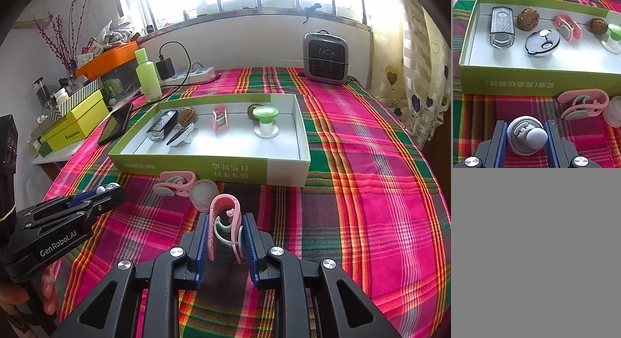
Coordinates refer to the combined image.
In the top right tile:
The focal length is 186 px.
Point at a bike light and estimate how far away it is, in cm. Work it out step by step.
Location: (502, 26)
Opposite edges: (490, 27), (513, 27)
Apparent size = 513 − 490 = 23 px
True size ≈ 2.6 cm
Depth = focal length × true size / apparent size = 186 × 2.6 / 23 = 21.0 cm
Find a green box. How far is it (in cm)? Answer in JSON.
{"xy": [555, 82], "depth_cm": 15.7}
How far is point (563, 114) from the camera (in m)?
0.152
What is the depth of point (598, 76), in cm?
15.7
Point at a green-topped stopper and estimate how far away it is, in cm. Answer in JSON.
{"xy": [615, 38], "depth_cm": 23.4}
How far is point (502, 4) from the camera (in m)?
0.245
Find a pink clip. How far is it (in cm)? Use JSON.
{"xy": [567, 27], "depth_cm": 23.7}
